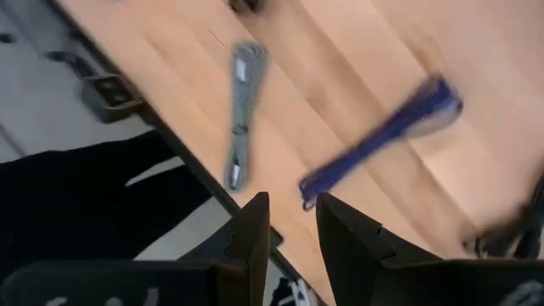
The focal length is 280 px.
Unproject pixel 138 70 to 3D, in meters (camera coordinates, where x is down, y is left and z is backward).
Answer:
(-0.100, 0.153, -0.321)

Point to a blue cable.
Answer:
(383, 139)

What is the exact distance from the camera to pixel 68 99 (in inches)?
61.55

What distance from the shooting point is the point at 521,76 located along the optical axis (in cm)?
20.6

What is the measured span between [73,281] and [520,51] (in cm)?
28.4

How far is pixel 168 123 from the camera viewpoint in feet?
1.096

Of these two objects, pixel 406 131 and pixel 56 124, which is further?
pixel 56 124

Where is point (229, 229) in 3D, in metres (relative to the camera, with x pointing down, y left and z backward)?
(0.020, 0.011, -0.073)

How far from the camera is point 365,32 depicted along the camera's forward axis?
23.0 centimetres

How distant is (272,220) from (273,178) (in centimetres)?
5.6

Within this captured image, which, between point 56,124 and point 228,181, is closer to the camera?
point 228,181

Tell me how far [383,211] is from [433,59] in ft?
0.488

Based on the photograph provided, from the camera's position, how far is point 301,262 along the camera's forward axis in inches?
13.44

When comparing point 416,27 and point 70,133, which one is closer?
point 416,27

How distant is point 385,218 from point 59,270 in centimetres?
29.4

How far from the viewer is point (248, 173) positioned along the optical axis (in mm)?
320

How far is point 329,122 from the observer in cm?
26.8

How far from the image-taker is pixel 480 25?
0.204m
